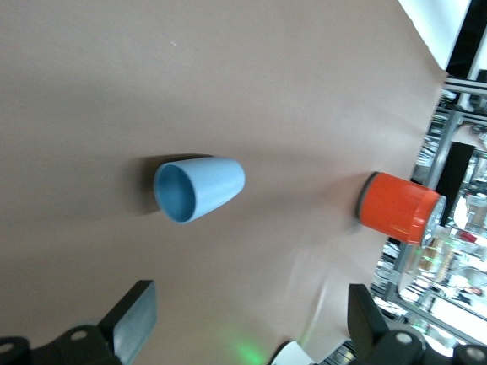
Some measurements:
(1) In the end effector frame, what up/down move lines me up with the cup at pixel (182, 190)?
Solution: up: 2.3 cm
(2) What distance separates the cup at pixel (182, 190) from the camera?
Solution: 41.9 cm
(3) Does the cup at pixel (182, 190) lie on the left-hand or right-hand side of the gripper?
Solution: left
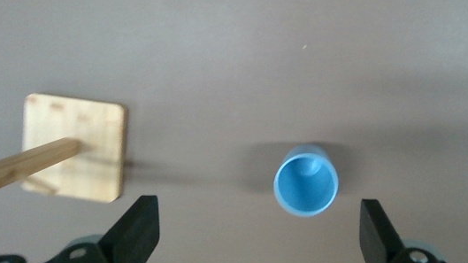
(4) What distance separates the cup at pixel (305, 186) from the camera?
Solution: 51.0 cm
(5) Does the cup at pixel (305, 186) lie on the left-hand or right-hand side of the gripper?
Solution: right
